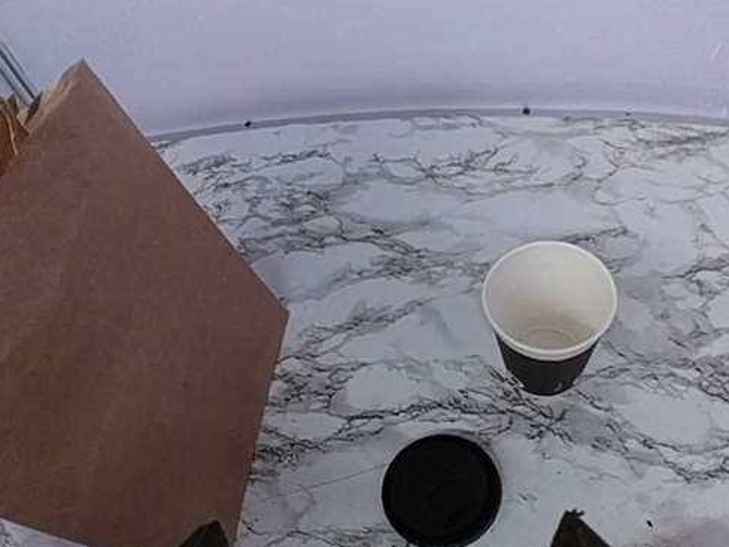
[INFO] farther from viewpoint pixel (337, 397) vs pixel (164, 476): pixel (337, 397)
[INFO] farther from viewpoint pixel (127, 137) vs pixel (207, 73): pixel (207, 73)
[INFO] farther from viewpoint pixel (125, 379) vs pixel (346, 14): pixel (346, 14)
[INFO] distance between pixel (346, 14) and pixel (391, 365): 17 in
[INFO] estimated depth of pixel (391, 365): 17 in
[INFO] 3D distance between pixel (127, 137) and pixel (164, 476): 9 in
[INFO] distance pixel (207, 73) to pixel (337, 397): 21 in
